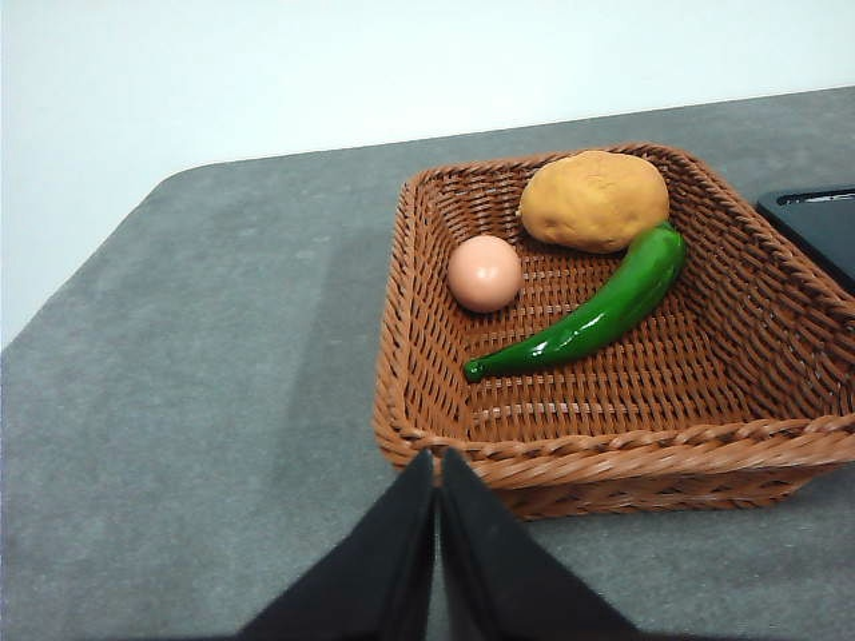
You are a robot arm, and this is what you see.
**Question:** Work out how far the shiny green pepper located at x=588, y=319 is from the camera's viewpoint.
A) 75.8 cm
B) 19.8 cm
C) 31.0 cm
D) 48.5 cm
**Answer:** C) 31.0 cm

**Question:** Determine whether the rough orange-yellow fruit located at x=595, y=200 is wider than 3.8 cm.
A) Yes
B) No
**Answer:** A) Yes

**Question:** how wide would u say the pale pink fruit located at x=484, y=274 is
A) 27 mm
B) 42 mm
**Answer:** B) 42 mm

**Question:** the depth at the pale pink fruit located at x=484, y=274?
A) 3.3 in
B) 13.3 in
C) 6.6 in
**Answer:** B) 13.3 in

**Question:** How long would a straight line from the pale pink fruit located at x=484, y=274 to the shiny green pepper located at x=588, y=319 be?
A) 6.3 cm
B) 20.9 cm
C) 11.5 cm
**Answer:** A) 6.3 cm

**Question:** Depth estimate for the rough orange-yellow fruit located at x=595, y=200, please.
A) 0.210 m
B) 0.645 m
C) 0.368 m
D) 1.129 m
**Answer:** C) 0.368 m

